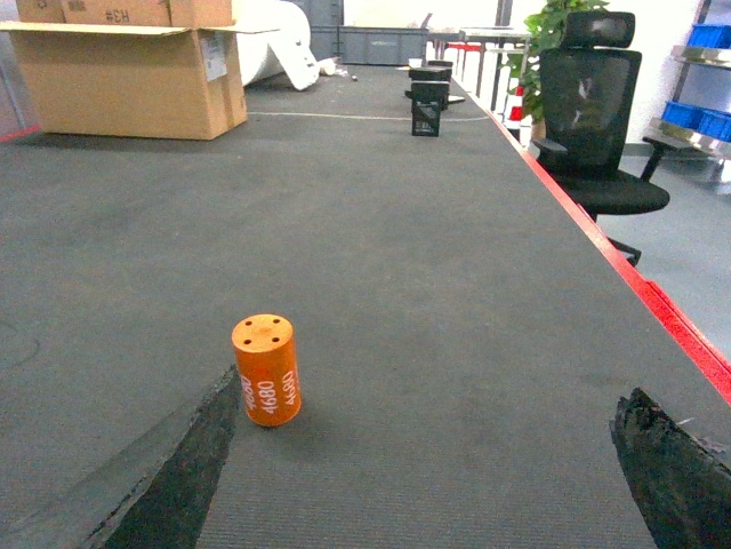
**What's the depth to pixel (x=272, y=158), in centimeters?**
About 102.7 cm

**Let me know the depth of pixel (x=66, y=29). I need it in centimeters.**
About 94.7 cm

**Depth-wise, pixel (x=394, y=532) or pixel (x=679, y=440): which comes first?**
Pixel (x=679, y=440)

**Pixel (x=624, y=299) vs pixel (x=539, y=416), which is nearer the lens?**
Pixel (x=539, y=416)

